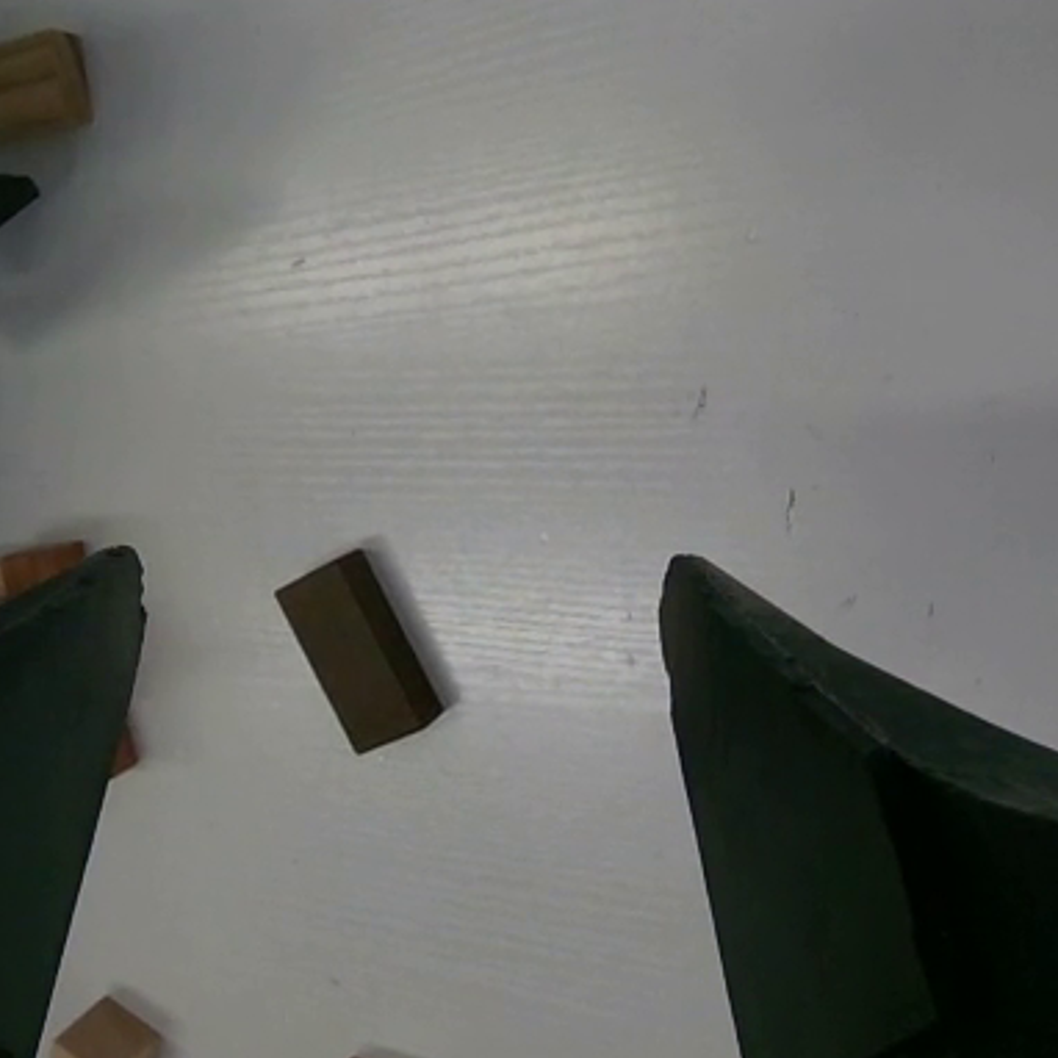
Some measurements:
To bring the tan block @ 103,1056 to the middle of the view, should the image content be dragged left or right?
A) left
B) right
B)
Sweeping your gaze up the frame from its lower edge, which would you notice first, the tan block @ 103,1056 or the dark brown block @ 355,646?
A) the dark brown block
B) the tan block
B)
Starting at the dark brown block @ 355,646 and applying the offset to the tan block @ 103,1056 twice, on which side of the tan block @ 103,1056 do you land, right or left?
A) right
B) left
B)
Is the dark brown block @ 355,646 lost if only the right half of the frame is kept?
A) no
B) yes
B)
